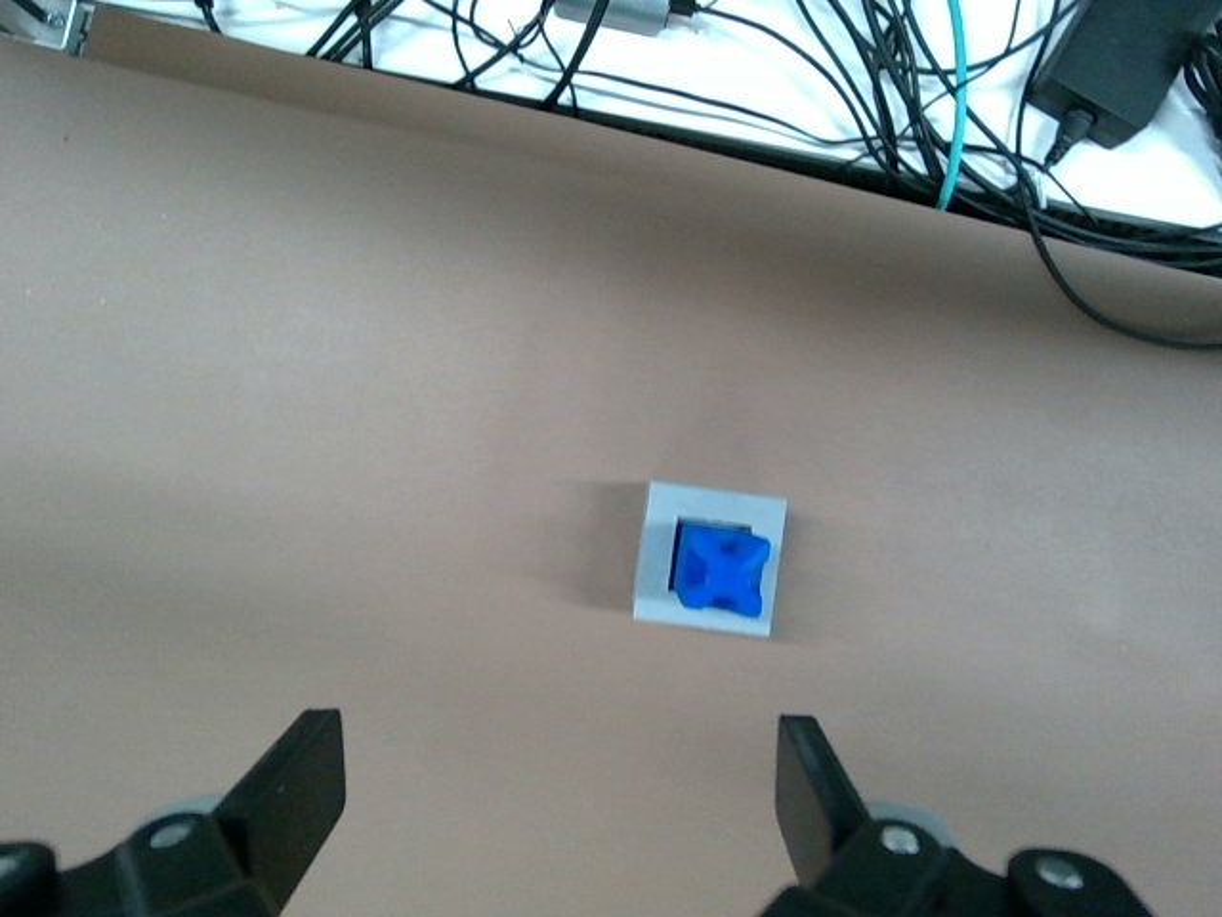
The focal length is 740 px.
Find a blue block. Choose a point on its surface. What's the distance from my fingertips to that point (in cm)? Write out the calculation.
Where the fingertips would meet: at (573, 712), depth: about 15.5 cm
Blue block: at (718, 562), depth: about 45.6 cm
Ahead = object depth - fingertip depth = 45.6 - 15.5 = 30.1 cm
Right of the fingertips: about 7.1 cm
Down from the fingertips: about 1.0 cm
Distance = sqrt(ahead^2 + right^2 + down^2) = sqrt(30.1^2 + 7.1^2 + 1.0^2) = 30.9 cm
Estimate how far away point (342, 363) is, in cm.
56.2
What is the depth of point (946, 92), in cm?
56.9
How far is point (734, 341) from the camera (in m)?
0.564
